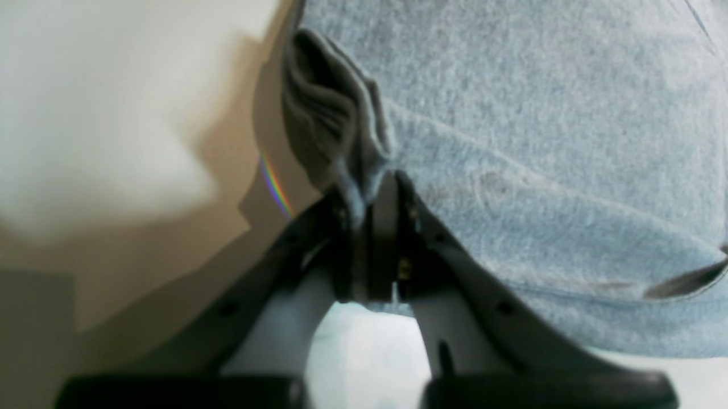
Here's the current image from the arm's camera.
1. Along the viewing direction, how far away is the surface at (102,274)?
Roughly 10.3 cm
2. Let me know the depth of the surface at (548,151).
Roughly 18.1 cm
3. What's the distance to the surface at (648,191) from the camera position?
Roughly 20.5 cm
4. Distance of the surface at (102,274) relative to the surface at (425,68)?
Roughly 16.0 cm
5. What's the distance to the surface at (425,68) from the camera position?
Roughly 15.7 cm
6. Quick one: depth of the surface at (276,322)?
Roughly 6.8 cm
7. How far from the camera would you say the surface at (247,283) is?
Roughly 7.0 cm
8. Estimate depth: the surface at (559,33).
Roughly 19.9 cm
